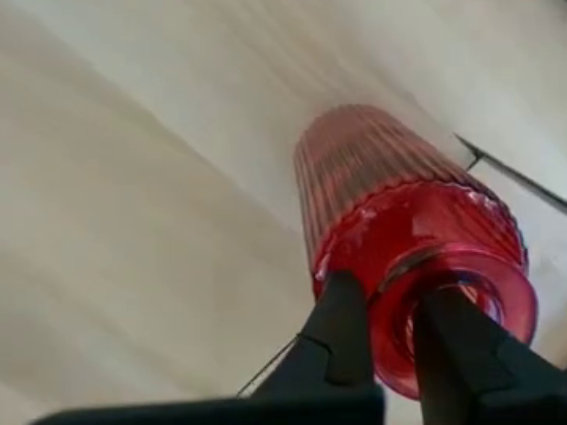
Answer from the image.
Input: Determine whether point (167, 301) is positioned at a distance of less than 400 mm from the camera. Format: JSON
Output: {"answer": true}
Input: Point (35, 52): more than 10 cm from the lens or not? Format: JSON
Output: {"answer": true}
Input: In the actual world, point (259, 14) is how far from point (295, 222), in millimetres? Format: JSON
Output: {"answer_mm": 99}
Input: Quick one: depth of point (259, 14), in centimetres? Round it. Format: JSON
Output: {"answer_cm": 23}
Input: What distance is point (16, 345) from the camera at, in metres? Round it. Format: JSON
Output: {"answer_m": 0.32}
